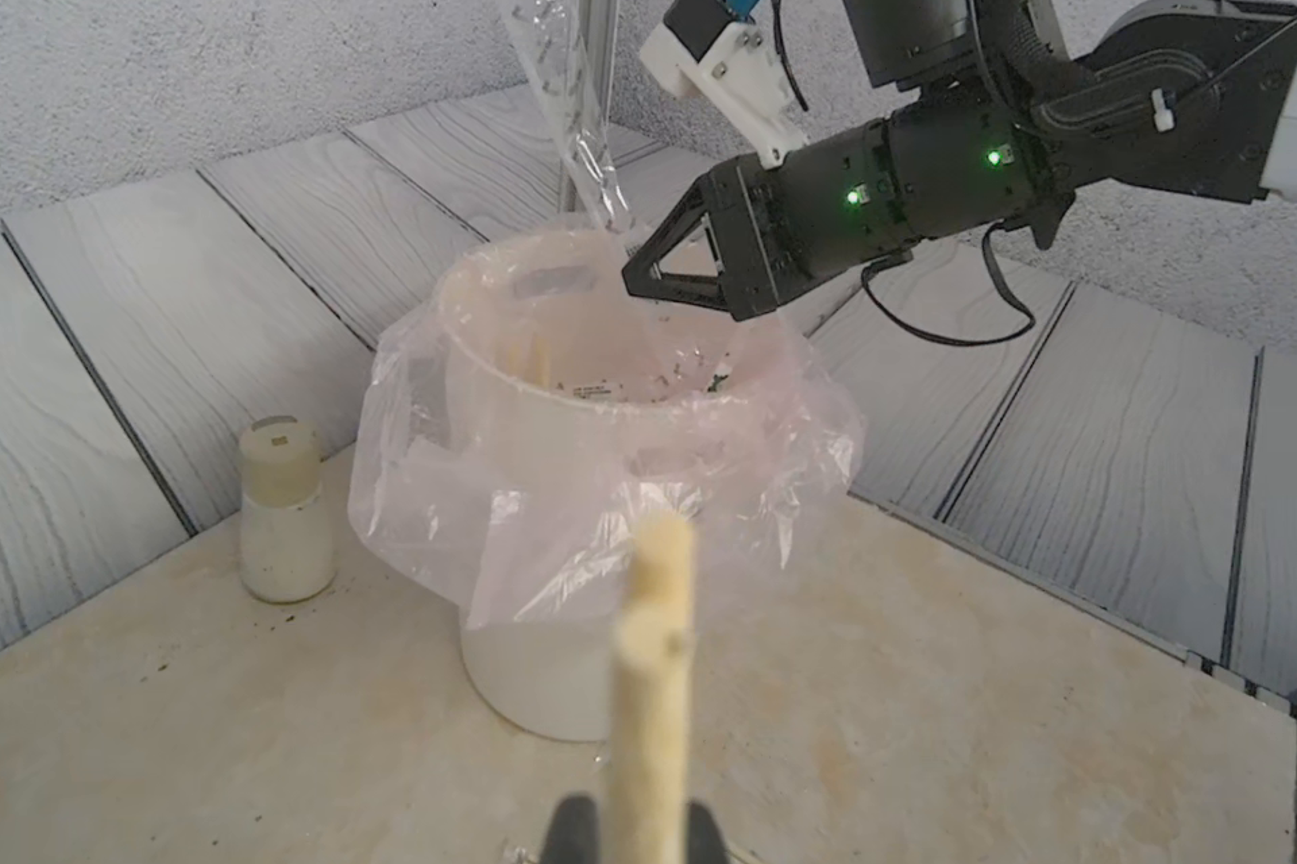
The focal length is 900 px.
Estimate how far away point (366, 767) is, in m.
0.519
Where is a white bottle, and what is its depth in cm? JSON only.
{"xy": [284, 529], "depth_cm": 58.6}
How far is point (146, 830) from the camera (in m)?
0.476
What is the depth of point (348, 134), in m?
0.681
